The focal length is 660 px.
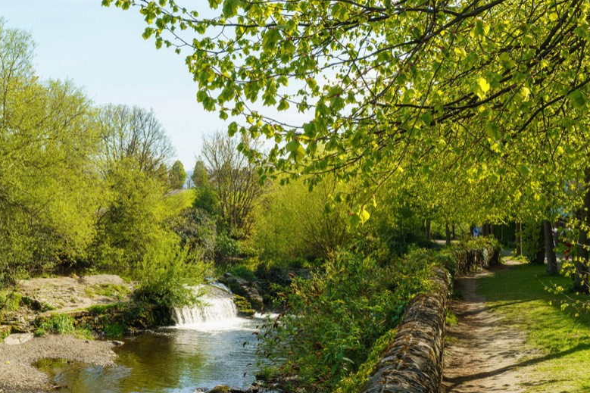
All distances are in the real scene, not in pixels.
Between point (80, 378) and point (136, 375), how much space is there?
4.36ft

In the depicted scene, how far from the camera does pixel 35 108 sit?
85.8ft

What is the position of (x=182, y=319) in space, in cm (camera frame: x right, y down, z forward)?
(-429, 472, 2506)

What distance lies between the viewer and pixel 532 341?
13.8m

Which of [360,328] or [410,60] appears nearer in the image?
[410,60]

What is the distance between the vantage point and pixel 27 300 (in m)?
21.5

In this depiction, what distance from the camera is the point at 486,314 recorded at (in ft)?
60.2

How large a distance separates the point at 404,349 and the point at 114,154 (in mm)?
34180

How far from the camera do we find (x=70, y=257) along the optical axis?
2679cm

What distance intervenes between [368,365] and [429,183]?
682 cm

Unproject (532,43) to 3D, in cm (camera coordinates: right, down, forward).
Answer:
(157, -101, 452)

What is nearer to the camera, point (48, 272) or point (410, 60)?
point (410, 60)

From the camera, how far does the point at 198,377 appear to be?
15670 mm

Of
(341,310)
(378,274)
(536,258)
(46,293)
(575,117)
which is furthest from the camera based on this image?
(536,258)

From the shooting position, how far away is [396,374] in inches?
239

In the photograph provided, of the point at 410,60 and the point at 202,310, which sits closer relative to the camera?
the point at 410,60

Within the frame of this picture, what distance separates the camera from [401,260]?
18218 mm

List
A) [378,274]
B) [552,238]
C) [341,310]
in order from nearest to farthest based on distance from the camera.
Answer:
[341,310] → [378,274] → [552,238]

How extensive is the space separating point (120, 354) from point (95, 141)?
44.6ft

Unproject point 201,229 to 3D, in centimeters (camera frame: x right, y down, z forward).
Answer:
(-584, 207, 4083)

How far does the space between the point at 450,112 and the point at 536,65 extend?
2.40ft

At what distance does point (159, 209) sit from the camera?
108ft

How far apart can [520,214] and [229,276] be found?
15.2 m
